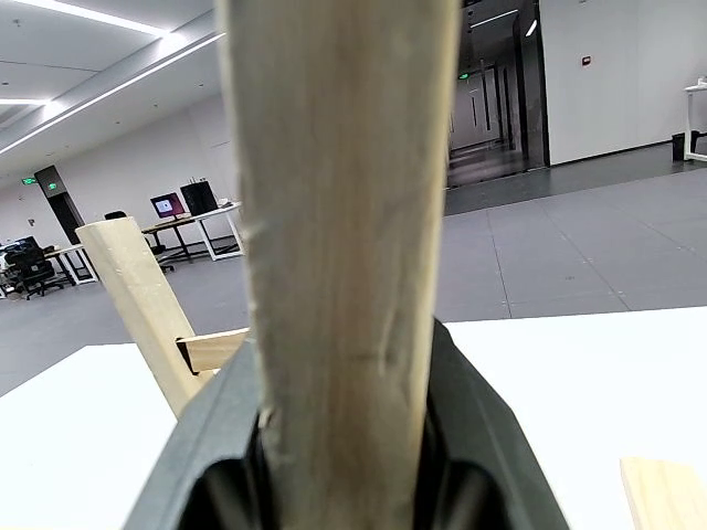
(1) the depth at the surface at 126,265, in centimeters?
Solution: 22.6
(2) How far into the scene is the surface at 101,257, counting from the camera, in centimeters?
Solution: 21.9
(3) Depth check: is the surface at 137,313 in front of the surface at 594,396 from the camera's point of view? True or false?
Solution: true
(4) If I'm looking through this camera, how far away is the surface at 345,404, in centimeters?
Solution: 5.6
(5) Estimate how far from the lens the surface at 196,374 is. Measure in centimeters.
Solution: 25.9
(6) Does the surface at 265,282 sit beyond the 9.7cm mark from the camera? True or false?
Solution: false
